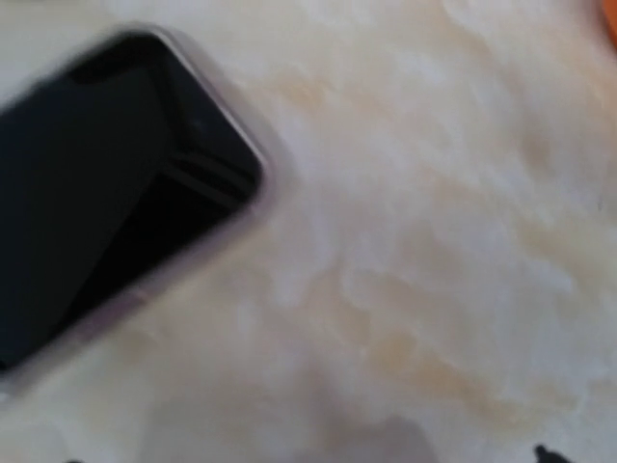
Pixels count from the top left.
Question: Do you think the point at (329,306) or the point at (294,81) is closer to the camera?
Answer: the point at (329,306)

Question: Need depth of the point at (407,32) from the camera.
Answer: 15.9 centimeters

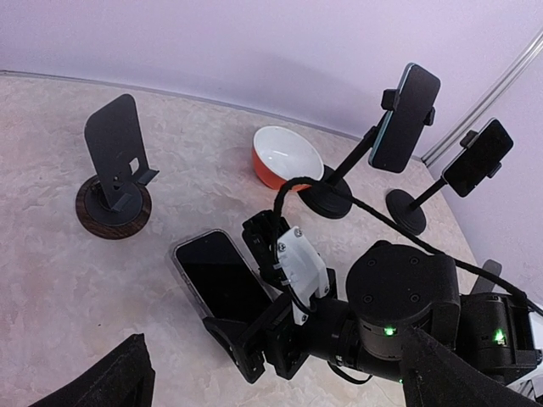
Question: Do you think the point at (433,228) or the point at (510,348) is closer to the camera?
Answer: the point at (510,348)

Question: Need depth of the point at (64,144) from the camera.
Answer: 33.2 centimeters

